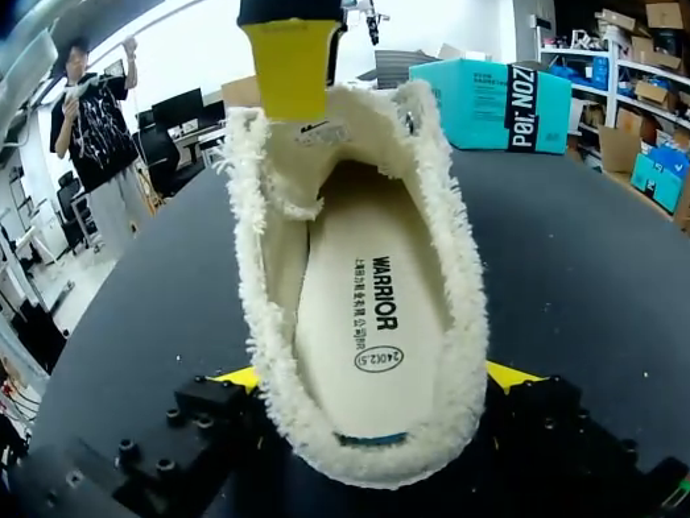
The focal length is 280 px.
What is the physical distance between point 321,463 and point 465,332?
0.051 m

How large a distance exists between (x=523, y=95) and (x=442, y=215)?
0.398 meters

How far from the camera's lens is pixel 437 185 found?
8.9cm

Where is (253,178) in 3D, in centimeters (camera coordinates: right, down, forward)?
(-3.4, -3.0, 9.7)

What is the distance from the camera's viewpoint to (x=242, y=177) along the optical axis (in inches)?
3.79

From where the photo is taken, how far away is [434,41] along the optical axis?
2332mm

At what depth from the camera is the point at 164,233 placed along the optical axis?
0.895 ft

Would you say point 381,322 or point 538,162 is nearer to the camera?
point 381,322

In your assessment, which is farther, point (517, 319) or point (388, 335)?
point (517, 319)

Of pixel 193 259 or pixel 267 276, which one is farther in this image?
pixel 193 259

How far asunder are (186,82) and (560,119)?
3403 millimetres

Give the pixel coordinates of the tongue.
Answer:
(338,135)

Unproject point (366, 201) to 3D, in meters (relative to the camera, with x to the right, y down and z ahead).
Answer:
(0.012, -0.034, 0.159)

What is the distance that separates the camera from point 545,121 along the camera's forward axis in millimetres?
324

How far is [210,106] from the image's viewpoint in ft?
7.917

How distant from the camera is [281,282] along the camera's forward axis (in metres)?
0.105

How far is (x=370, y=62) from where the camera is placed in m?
2.475

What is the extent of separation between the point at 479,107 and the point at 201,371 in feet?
1.434
